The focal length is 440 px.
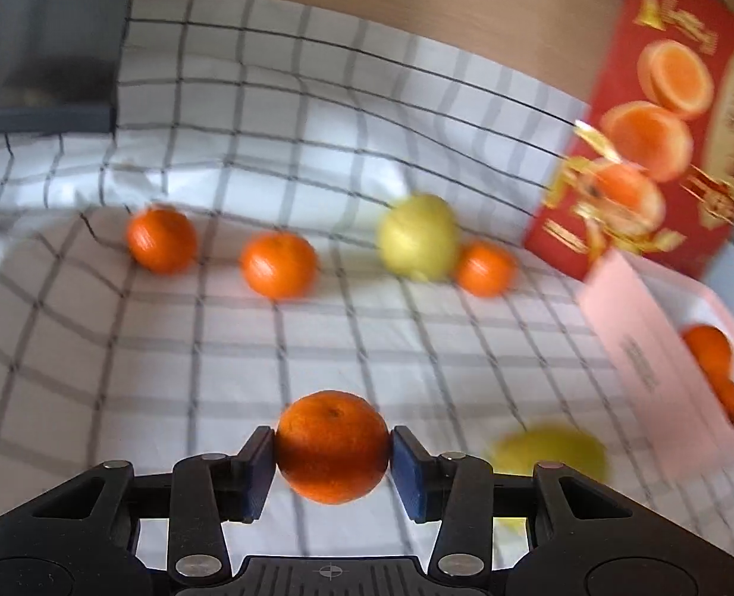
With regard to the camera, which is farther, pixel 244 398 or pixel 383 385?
pixel 383 385

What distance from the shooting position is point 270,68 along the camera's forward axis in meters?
0.317

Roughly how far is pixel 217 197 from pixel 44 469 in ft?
0.681

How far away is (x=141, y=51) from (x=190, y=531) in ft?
1.088

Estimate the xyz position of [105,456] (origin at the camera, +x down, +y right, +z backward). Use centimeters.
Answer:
(7.0, -11.7, -16.6)

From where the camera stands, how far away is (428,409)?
0.247 meters

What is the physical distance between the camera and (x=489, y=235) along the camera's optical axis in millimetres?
417

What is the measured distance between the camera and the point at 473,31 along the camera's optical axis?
0.344 meters

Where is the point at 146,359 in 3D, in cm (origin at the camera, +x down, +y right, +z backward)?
(3.1, -11.6, -21.3)

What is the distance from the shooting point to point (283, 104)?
305 mm

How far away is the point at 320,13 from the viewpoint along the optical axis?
1.027ft

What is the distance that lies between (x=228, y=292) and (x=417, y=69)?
257mm

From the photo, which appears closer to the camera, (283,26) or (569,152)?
(283,26)

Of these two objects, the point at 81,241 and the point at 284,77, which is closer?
the point at 81,241

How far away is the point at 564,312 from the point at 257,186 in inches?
11.04

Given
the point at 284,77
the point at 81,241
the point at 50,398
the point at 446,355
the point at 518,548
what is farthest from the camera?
the point at 284,77

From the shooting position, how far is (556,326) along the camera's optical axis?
35.5 cm

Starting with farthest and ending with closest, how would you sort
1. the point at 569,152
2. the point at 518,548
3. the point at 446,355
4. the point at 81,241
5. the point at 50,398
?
the point at 569,152
the point at 446,355
the point at 81,241
the point at 518,548
the point at 50,398

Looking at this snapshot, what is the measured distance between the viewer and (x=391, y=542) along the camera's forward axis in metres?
0.180

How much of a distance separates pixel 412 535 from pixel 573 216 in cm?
34.4

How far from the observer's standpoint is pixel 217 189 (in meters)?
0.291

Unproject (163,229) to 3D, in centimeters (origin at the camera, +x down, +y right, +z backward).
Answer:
(-4.2, -12.0, -24.3)

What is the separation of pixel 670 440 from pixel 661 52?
12.93 inches
